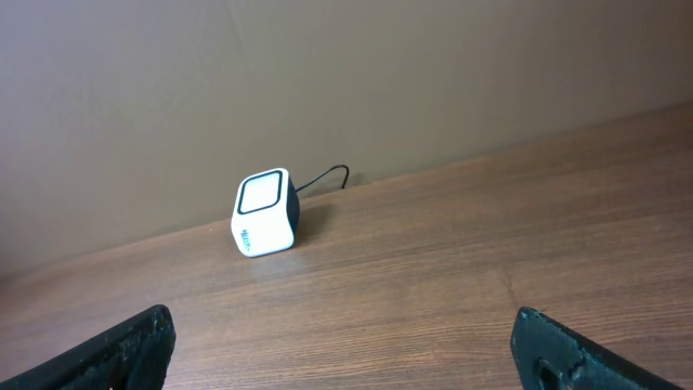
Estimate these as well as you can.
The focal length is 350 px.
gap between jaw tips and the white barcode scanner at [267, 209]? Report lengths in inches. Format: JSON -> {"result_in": 16.8}
